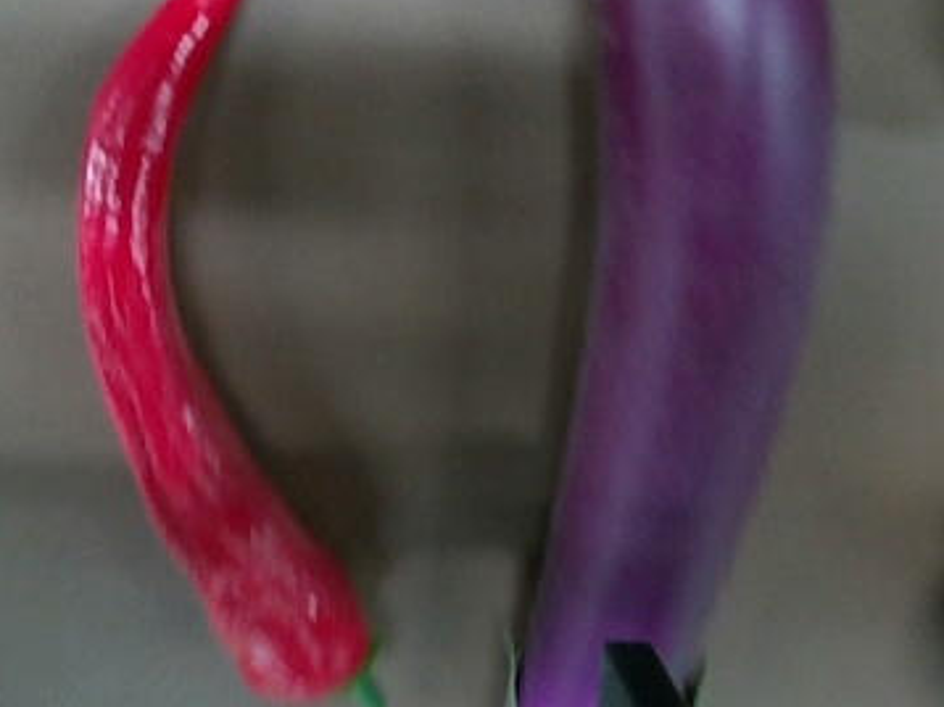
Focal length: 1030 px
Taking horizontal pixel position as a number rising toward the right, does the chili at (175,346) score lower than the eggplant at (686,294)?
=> yes
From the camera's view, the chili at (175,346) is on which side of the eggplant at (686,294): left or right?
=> left
